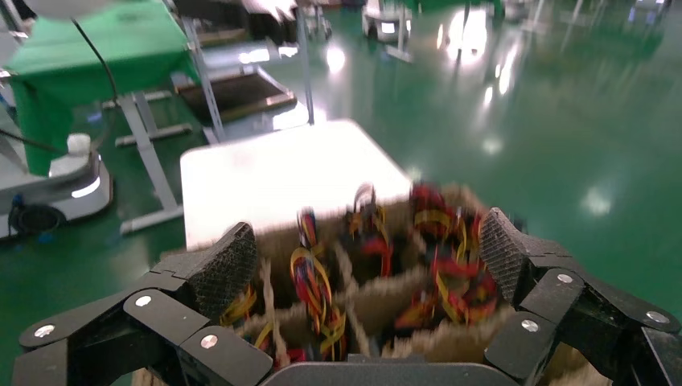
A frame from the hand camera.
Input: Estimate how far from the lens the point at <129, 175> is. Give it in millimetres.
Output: roughly 2062 mm
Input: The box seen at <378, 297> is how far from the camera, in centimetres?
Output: roughly 38.0 cm
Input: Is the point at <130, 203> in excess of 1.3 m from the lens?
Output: yes
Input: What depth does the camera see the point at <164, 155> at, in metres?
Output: roughly 2.251 m
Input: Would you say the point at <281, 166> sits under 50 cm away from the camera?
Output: no
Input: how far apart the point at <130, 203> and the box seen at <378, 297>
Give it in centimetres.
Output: roughly 188.0 cm
